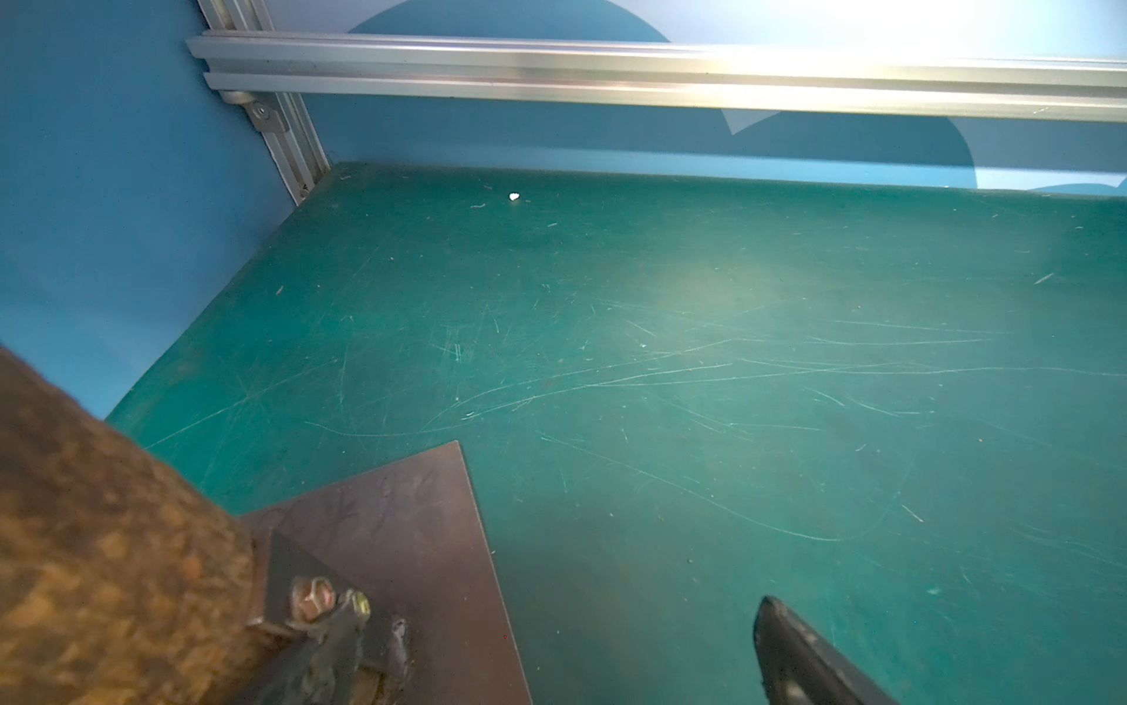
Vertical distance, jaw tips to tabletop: 60 millimetres
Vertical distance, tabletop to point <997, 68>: 81 millimetres
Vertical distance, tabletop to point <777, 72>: 75 millimetres
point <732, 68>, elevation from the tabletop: 77 millimetres
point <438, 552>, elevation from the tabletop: 0 millimetres
